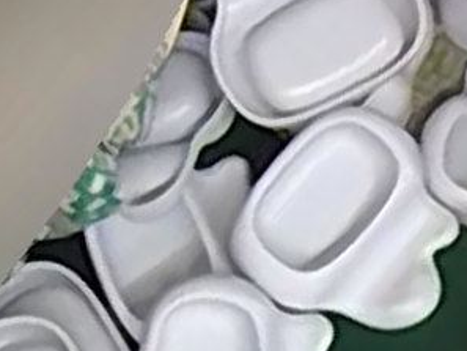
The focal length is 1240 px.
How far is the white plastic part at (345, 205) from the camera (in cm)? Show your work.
Opposite edges: (234, 228), (459, 226)
Actual size ≈ 6.6 cm
Apparent size = √((459 - 234)² + (228 - 226)²) = 225 px
Distance = focal length × actual size / apparent size = 1240 × 6.6 / 225 = 36.4 cm
